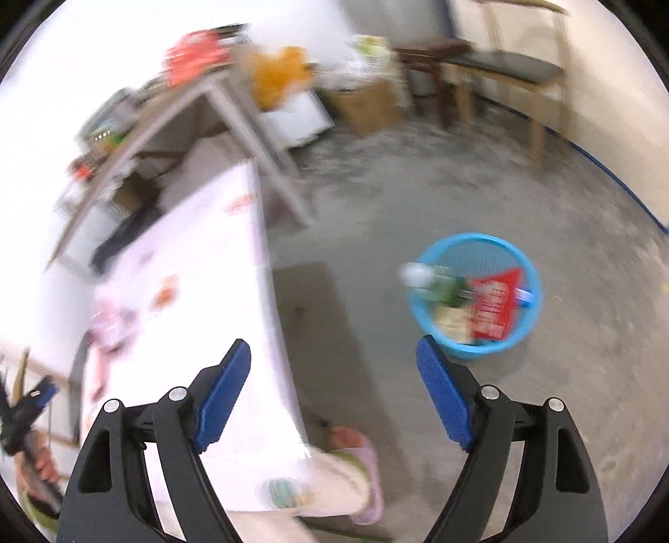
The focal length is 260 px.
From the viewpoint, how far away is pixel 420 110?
1.188 meters

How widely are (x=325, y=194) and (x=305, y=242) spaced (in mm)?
273

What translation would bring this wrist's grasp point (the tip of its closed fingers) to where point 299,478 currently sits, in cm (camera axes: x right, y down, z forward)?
(-2.5, 10.9, 1.3)

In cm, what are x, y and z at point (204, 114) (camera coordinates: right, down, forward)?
(-83.8, -106.4, 128.8)

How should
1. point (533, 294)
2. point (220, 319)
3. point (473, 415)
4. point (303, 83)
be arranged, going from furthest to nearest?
point (303, 83) > point (533, 294) > point (220, 319) > point (473, 415)

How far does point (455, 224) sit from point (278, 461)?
2.672 ft

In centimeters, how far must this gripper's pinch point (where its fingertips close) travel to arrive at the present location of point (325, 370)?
60.8

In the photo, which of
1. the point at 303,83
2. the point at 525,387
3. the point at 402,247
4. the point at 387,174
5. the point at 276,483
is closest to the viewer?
the point at 276,483

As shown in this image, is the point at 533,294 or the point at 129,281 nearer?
the point at 533,294

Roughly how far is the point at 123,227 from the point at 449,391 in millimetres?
1493

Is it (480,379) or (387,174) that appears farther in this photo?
(387,174)

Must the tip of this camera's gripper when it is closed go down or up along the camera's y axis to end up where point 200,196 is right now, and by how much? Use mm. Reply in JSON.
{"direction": "up", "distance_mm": 218}

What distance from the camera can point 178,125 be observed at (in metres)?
1.340

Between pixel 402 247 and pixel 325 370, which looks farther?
pixel 402 247

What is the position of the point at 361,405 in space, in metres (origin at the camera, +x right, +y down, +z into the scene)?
(0.077, 0.331, 0.597)

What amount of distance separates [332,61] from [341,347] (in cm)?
202.1

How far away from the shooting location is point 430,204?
2.781 feet

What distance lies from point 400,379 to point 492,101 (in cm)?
155.7

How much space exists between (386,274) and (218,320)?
593 millimetres

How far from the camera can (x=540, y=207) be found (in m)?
0.645

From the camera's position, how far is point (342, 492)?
35.9cm

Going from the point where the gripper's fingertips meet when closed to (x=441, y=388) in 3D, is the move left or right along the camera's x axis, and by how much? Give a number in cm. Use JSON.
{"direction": "right", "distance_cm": 4.0}

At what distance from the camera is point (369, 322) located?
2.352 feet

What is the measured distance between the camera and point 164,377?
251mm

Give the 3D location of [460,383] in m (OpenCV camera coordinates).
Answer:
(0.046, 0.038, 0.078)

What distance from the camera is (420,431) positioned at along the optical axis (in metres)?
0.503

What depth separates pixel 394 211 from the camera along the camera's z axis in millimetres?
900
